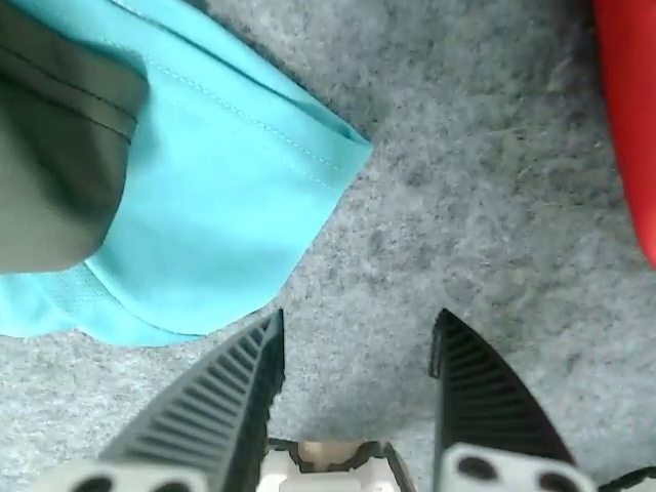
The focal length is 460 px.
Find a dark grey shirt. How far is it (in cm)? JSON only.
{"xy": [56, 165], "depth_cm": 12.0}
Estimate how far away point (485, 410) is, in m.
0.090
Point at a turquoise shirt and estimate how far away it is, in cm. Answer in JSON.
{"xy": [206, 196], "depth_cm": 15.5}
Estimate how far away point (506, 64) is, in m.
0.143
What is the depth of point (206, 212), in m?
0.158
